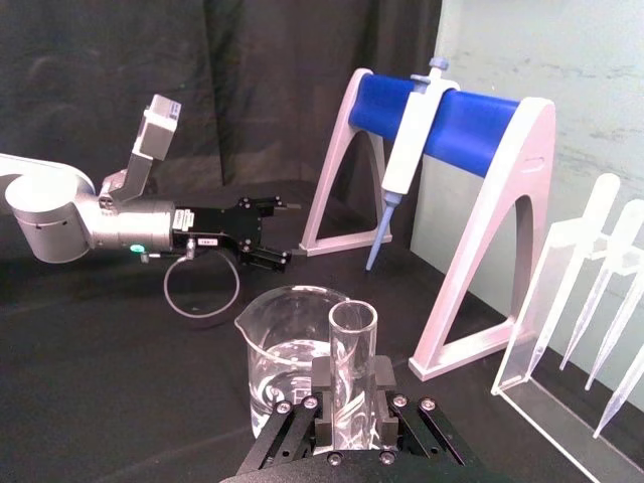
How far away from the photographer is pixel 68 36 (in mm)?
647

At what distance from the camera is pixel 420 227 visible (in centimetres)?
107.6

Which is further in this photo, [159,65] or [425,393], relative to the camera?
[159,65]

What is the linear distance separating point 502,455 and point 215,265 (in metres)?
0.420

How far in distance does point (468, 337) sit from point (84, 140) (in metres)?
0.728

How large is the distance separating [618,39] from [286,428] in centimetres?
74.7

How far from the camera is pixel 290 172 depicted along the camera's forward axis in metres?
0.955

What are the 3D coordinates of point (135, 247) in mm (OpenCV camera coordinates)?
(-199, 5, 422)

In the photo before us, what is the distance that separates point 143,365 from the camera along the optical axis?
40.5 cm

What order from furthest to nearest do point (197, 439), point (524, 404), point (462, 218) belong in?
point (462, 218), point (524, 404), point (197, 439)

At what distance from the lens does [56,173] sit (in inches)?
16.06

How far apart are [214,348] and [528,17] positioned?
760 millimetres

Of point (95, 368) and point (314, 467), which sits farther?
point (95, 368)

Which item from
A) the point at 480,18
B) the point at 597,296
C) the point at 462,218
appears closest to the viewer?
the point at 597,296

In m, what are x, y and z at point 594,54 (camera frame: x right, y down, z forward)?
(0.432, -0.297, 0.622)

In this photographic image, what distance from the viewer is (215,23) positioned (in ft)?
2.433

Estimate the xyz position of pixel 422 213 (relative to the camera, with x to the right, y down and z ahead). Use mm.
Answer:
(268, -76, 1053)

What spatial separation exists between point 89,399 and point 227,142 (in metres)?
0.608

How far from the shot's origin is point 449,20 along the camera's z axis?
84.7 cm

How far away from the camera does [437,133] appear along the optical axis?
1.343ft

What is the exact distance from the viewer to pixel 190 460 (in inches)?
12.65

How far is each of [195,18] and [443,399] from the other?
73.5 cm

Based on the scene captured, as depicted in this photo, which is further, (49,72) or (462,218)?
(462,218)
